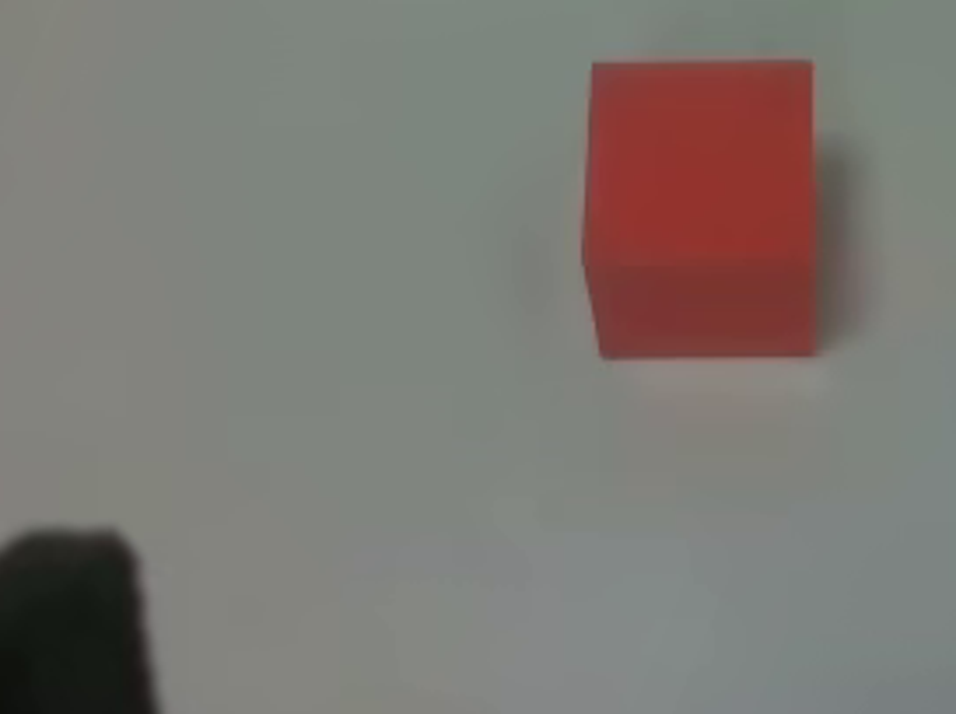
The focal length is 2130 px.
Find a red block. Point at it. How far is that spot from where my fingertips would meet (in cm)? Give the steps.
Where the fingertips would meet: at (839, 603), depth ≈ 12.0 cm
Red block: at (698, 148), depth ≈ 37.4 cm
Ahead = object depth − fingertip depth = 37.4 − 12.0 = 25.4 cm
Right of the fingertips ≈ -2.0 cm
Down from the fingertips ≈ -1.7 cm
Distance = √(ahead² + right² + down²) = √(25.4² + (-2.0)² + (-1.7)²) = 25.5 cm
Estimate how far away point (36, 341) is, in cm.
39.6
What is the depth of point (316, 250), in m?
0.41
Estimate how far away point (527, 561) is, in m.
0.37
